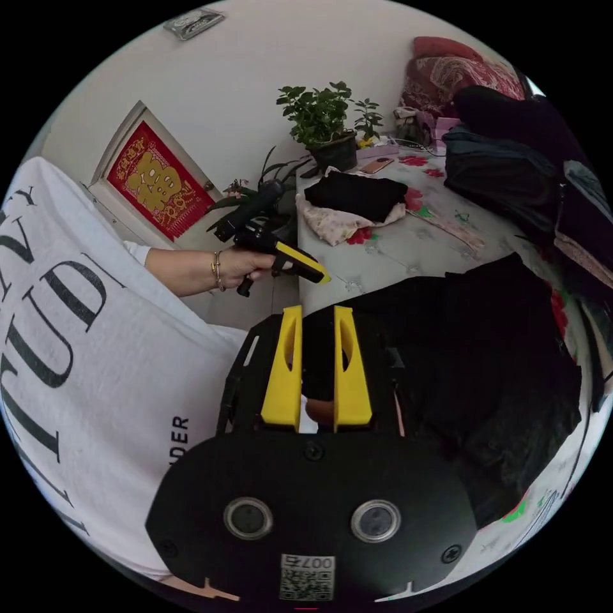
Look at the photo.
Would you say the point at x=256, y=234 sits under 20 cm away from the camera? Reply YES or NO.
NO

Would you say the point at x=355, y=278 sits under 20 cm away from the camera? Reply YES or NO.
NO

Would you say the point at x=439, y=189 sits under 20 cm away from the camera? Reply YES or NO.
NO

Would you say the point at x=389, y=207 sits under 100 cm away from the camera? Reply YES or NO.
YES

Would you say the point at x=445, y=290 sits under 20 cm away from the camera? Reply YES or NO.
NO

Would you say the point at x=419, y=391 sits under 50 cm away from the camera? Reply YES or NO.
YES

